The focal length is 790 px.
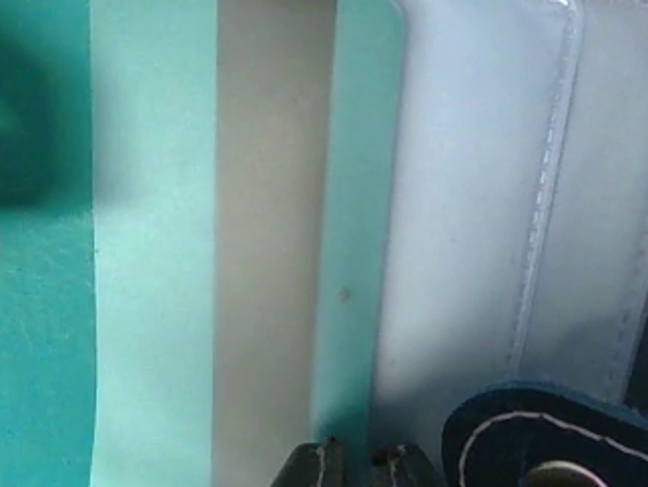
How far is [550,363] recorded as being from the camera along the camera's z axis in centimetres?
8.1

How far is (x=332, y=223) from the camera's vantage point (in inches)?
3.38

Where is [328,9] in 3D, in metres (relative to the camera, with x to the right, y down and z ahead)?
(0.000, -0.024, 0.079)

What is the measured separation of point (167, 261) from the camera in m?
0.10

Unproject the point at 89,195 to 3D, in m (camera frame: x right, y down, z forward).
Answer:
(-0.028, -0.006, 0.096)

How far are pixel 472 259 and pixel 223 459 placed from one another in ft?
0.14

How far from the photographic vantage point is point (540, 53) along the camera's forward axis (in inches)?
2.87

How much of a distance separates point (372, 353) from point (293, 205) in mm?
19

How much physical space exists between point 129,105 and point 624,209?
0.181ft

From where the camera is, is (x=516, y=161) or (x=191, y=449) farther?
(x=191, y=449)

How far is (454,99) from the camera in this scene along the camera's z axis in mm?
77

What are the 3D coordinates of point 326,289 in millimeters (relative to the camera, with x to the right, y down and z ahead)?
(0, 5, 88)

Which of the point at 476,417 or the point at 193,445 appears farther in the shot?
the point at 193,445

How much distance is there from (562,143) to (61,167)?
5.9 centimetres

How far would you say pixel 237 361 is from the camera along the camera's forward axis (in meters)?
0.10

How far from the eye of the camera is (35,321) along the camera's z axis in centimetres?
10.5

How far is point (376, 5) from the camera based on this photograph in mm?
77

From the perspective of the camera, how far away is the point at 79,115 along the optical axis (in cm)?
9.4
